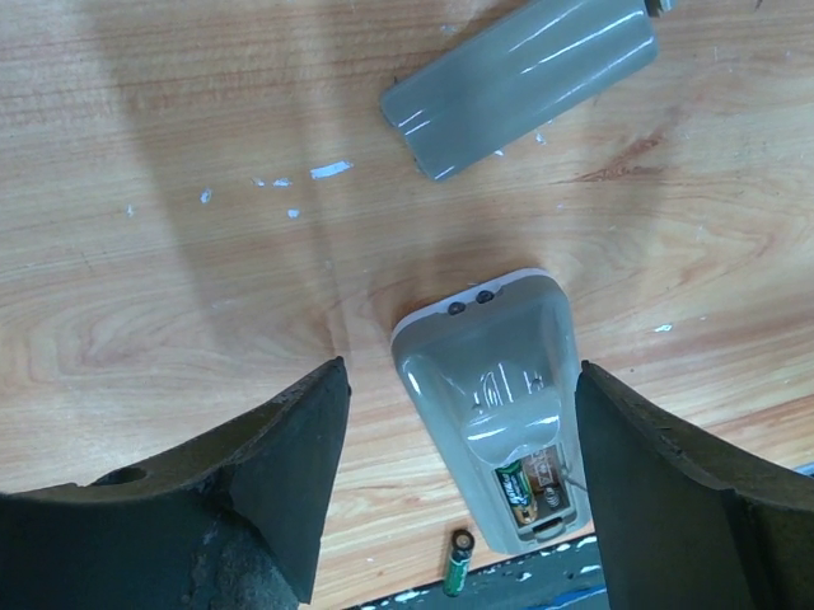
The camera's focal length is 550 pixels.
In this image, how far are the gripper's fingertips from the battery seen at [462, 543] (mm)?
123 mm.
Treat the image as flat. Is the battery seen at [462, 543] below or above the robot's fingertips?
Below.
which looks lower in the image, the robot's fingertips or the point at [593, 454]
The point at [593, 454].
